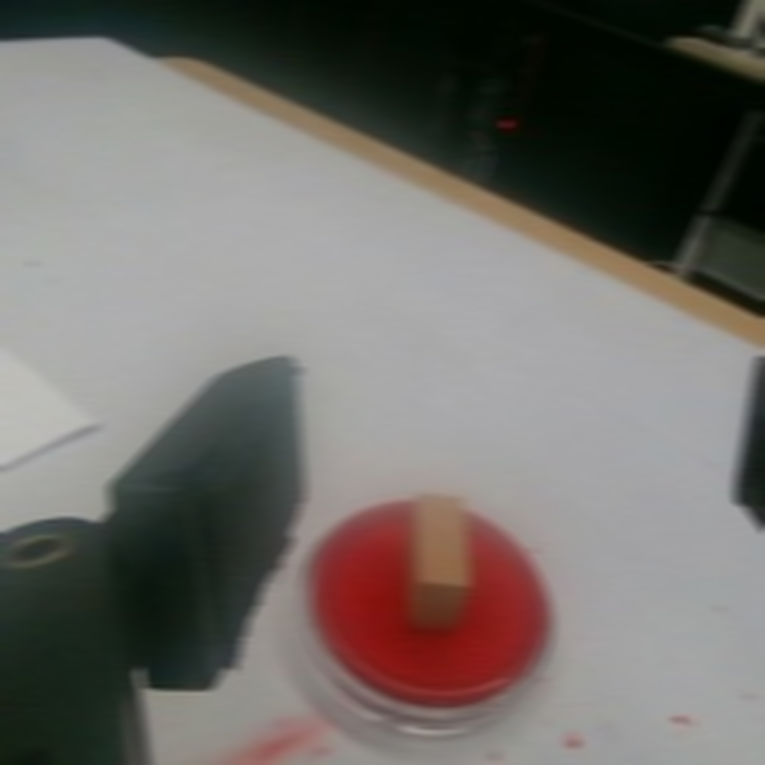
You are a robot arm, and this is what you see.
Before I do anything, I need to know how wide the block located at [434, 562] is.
About 1.7 cm

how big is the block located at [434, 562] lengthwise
About 4.0 cm

